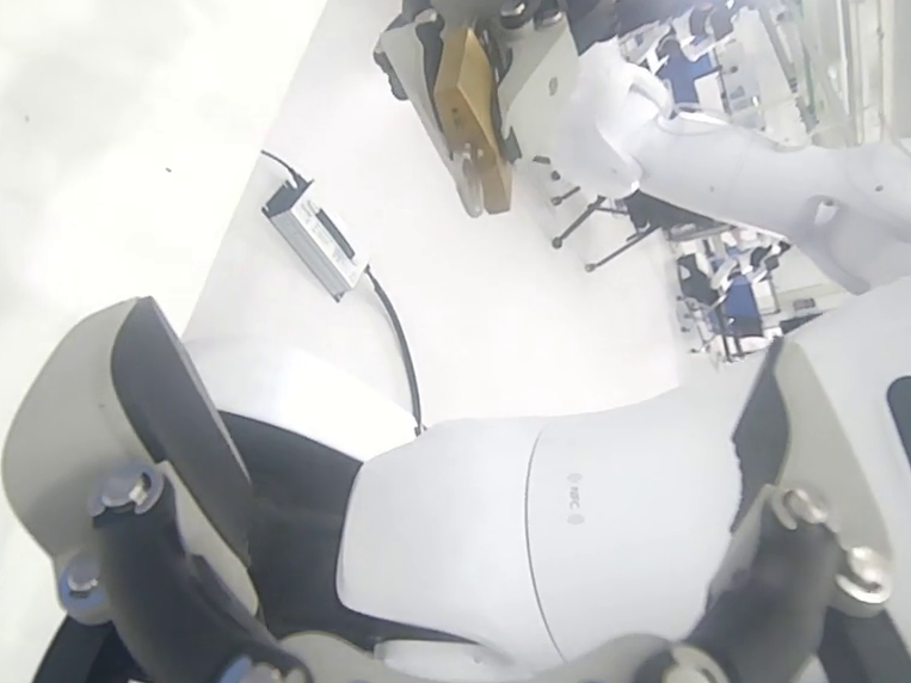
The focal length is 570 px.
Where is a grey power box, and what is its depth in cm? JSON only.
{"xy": [289, 210], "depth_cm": 125.0}
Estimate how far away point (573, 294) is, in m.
3.053
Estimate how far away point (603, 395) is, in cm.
305.2
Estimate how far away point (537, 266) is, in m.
2.685
